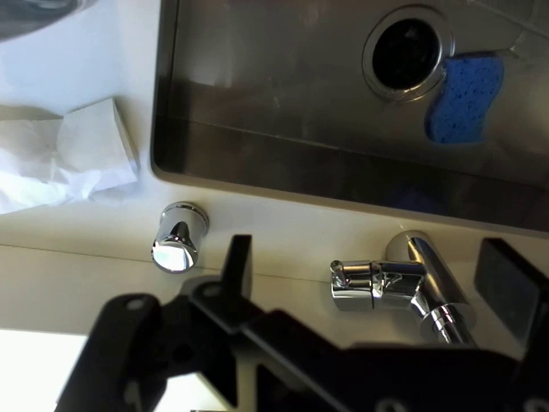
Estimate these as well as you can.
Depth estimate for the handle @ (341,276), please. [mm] 388 mm
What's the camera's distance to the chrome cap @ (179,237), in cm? 36.5 cm
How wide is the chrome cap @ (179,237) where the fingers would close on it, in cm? 4.1 cm
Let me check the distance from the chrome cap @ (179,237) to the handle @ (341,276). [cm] 15.1 cm
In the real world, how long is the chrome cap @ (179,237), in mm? 70 mm
